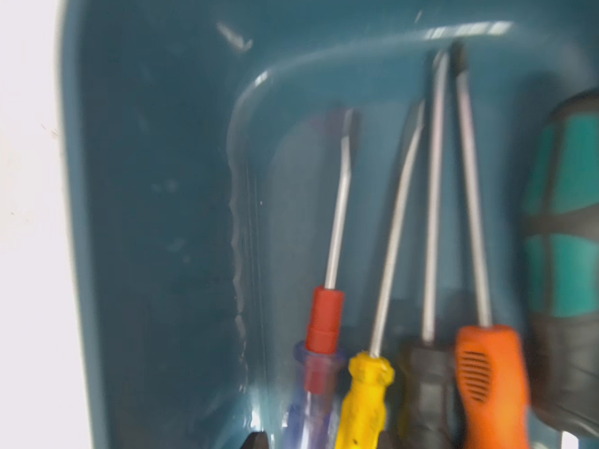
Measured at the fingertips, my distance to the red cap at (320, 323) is 38 mm.
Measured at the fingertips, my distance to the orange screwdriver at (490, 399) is 64 mm.
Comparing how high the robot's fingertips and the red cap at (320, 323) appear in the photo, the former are lower.
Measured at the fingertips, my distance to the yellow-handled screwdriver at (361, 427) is 32 mm.
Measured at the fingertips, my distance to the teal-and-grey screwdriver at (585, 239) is 101 mm.
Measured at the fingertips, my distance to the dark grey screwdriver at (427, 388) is 46 mm.
